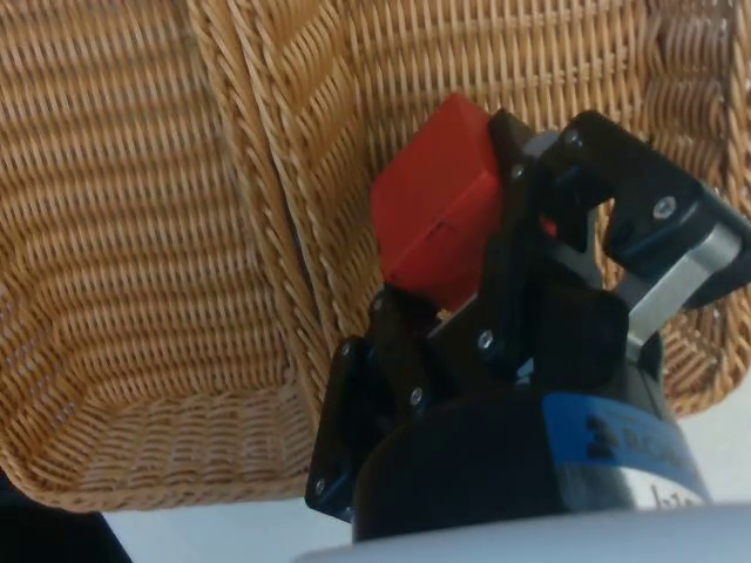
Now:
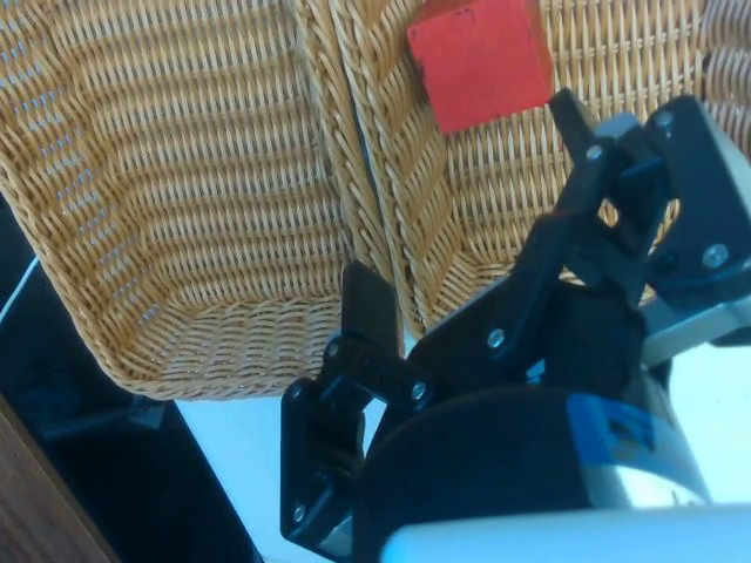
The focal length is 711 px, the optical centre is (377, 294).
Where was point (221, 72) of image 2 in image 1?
[139, 159]
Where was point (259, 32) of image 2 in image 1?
[181, 118]
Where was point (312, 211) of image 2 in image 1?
[244, 301]
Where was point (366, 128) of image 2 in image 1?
[298, 219]
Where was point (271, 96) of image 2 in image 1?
[196, 184]
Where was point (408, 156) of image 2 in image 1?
[344, 243]
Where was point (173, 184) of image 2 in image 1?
[88, 275]
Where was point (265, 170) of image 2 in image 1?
[191, 260]
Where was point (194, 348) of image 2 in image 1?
[115, 452]
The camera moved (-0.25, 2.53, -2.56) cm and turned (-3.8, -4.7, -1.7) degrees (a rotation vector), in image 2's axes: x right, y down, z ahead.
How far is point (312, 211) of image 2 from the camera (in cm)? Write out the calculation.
Match in image 1: (244, 301)
Lens distortion: small
Without the rotation = (244, 301) rotated by (3.8, 4.7, 1.7) degrees = (304, 251)
Shift in y = 251 - 211 = 40 px
Pixels from centre = 251 - 294 = -43 px
Depth = (focal length * move down - pixels from centre * move ahead) / shift = (711 * 2.53 - (-43) * (-2.56)) / 40 = (1798.83 - 110.08) / 40 = 1688.75 / 40 = 42.2 cm
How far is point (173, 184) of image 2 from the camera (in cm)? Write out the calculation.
Match in image 1: (88, 275)
Lens distortion: small
Without the rotation = (88, 275) rotated by (3.8, 4.7, 1.7) degrees = (154, 221)
Shift in y = 221 - 184 = 37 px
Pixels from centre = 221 - 294 = -73 px
Depth = (focal length * move down - pixels from centre * move ahead) / shift = (711 * 2.53 - (-73) * (-2.56)) / 37 = (1798.83 - 186.88) / 37 = 1611.95 / 37 = 43.6 cm
